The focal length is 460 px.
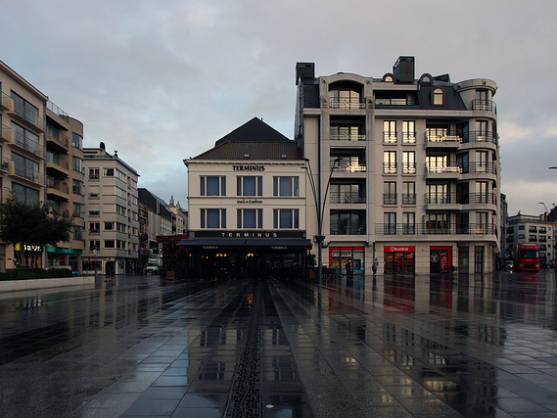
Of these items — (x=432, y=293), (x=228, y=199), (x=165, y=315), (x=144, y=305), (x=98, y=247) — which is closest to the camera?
(x=165, y=315)

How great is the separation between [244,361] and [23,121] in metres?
41.1

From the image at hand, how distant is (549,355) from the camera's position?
7243mm

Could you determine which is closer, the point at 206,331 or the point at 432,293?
the point at 206,331

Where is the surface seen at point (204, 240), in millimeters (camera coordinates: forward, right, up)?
(41518, -6610, -2785)

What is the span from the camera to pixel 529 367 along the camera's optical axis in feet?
21.2

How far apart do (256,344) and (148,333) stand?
274 centimetres

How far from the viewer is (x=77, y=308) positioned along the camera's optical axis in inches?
623

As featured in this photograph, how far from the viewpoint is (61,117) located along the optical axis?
171ft

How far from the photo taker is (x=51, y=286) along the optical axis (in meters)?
29.6

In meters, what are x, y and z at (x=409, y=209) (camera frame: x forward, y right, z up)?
(48.08, 13.65, 0.00)

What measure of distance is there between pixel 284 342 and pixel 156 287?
23404mm

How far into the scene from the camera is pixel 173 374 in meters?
6.21

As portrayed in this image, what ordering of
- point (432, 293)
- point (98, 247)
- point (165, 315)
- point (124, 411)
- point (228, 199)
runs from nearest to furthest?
point (124, 411), point (165, 315), point (432, 293), point (228, 199), point (98, 247)

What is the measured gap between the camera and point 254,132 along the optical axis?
62109 mm

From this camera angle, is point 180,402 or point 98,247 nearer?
point 180,402

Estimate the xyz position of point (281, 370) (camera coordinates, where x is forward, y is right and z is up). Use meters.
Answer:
(6.41, 0.04, -2.23)

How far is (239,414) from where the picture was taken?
15.0 feet

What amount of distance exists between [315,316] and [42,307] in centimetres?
977

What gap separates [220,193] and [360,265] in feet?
52.5

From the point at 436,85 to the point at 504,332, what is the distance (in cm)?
4566

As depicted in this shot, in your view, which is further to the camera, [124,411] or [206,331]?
[206,331]

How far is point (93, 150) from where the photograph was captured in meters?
73.6
